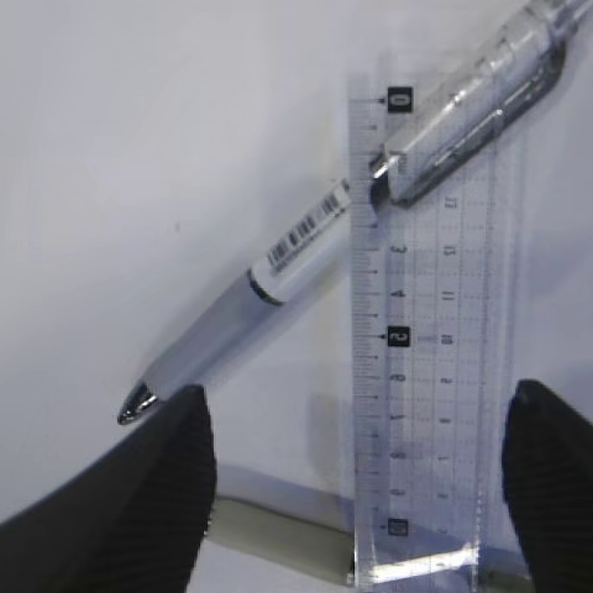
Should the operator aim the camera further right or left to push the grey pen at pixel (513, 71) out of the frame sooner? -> left
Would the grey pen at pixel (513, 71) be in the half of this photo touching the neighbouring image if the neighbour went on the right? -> yes
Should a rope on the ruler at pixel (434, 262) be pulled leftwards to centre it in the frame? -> yes
